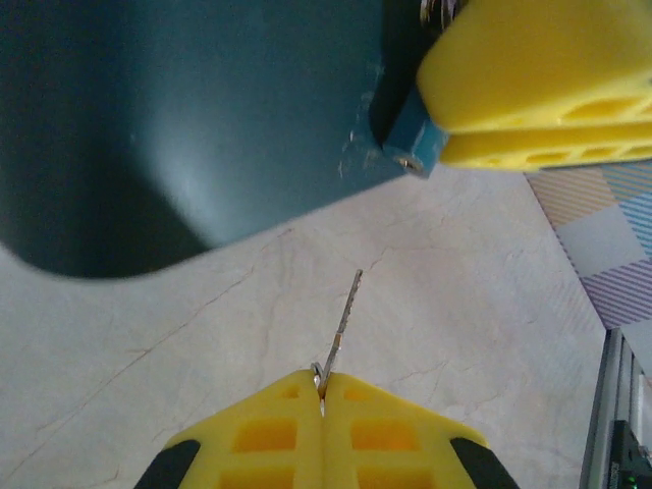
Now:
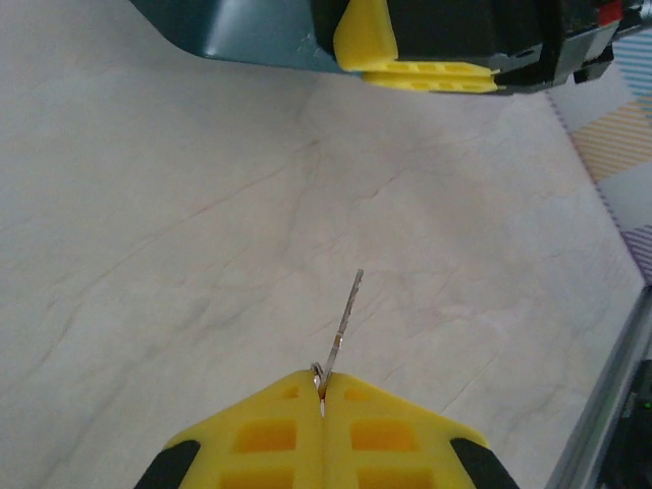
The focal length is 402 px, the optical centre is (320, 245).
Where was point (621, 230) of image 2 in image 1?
[580, 276]
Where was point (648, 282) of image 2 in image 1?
[606, 327]
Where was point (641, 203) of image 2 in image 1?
[596, 249]
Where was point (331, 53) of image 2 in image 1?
moved
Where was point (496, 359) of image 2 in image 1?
hidden
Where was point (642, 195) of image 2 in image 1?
[597, 242]
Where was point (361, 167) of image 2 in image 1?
[341, 254]
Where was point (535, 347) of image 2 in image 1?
[527, 436]
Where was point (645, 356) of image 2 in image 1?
[616, 415]
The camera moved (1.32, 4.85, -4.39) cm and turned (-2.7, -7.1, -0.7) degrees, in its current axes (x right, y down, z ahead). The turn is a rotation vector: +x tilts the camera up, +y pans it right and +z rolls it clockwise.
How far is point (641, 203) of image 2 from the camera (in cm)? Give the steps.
Match in image 1: (596, 249)
Lens distortion: small
Without the rotation = (596, 249) rotated by (2.7, 7.1, 0.7) degrees = (677, 234)
Shift in x = 677 - 641 = 36 px
Pixels from centre = 677 - 320 = 357 px
Depth = (focal length × move right - pixels from centre × move ahead) / shift = (402 × 1.32 - 357 × (-4.39)) / 36 = (530.64 - (-1567.23)) / 36 = 2097.87 / 36 = 58.3 cm
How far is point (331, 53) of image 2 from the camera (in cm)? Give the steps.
Match in image 1: it moved, so can't triangulate
Depth by eye ≈ 17.8 cm
